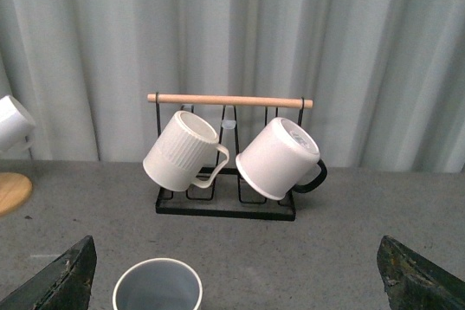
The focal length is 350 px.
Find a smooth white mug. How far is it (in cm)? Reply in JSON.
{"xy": [282, 152], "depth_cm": 45.8}
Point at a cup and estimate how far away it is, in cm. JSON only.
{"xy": [186, 144], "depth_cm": 47.5}
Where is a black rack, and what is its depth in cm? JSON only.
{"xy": [236, 200], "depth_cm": 58.5}
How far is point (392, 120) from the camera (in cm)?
66.7
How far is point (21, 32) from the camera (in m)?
0.552
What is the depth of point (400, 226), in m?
0.533
